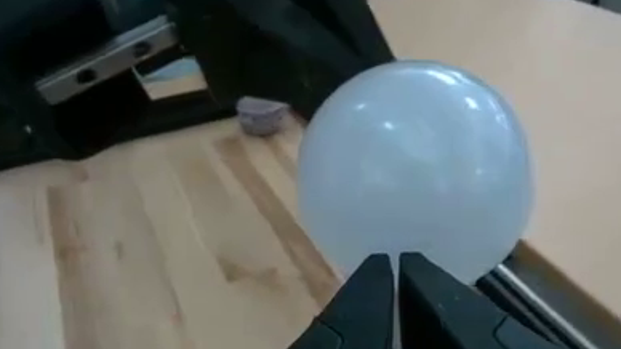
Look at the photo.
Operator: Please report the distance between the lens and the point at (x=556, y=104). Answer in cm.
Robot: about 73.0 cm
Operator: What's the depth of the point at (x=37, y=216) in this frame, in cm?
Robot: about 58.3 cm
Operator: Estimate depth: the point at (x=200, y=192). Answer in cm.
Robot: about 60.8 cm
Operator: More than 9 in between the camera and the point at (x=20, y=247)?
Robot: yep
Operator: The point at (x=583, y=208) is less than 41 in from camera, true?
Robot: yep
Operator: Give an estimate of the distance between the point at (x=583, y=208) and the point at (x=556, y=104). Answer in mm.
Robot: about 251 mm
